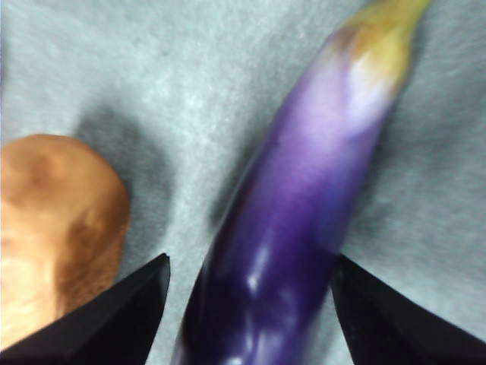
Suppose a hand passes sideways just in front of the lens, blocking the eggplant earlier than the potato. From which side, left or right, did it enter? Right.
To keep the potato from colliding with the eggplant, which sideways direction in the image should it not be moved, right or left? Right.
